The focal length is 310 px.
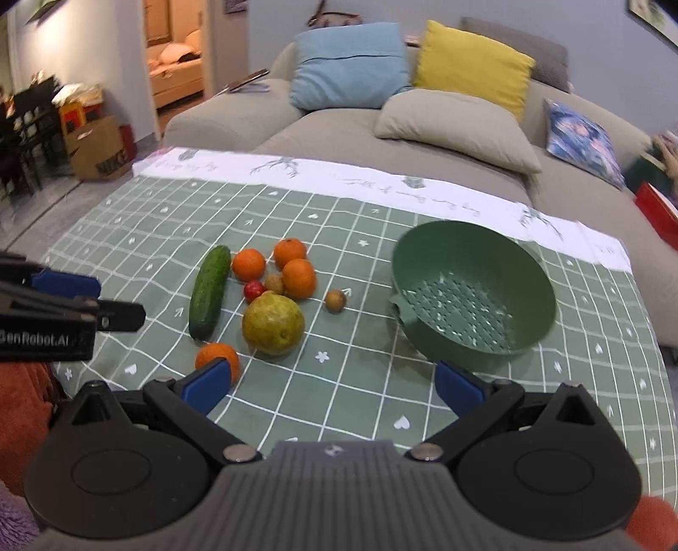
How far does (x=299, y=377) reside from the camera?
31.5 cm

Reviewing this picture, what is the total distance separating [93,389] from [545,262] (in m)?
0.592

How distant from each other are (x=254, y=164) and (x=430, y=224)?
0.465 m

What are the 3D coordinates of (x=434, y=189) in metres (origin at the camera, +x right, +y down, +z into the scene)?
(0.207, -0.198, 0.610)

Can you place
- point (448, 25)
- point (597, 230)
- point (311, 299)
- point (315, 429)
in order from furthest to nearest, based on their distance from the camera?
1. point (448, 25)
2. point (597, 230)
3. point (311, 299)
4. point (315, 429)

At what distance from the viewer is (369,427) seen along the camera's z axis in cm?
28.0

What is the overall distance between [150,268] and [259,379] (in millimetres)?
250

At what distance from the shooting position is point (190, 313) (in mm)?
332

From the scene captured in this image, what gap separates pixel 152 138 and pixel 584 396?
2.710 m

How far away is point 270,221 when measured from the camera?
503mm

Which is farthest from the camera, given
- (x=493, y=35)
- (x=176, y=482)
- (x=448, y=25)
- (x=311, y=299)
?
(x=448, y=25)

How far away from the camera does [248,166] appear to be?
0.662 meters

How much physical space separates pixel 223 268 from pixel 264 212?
17.0 cm

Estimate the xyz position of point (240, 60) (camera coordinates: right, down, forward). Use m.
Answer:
(-0.839, -2.010, 2.224)

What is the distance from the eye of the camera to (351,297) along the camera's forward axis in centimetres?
39.4

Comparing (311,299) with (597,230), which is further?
(597,230)

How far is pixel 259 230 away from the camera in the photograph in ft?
1.591

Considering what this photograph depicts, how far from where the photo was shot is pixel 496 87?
87.6 centimetres

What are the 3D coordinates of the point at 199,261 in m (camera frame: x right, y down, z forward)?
(-0.194, -0.035, 0.429)

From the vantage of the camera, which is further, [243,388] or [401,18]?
[401,18]

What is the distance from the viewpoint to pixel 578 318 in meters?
0.372

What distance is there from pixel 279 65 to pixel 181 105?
107.49 inches

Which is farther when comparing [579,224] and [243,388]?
[579,224]
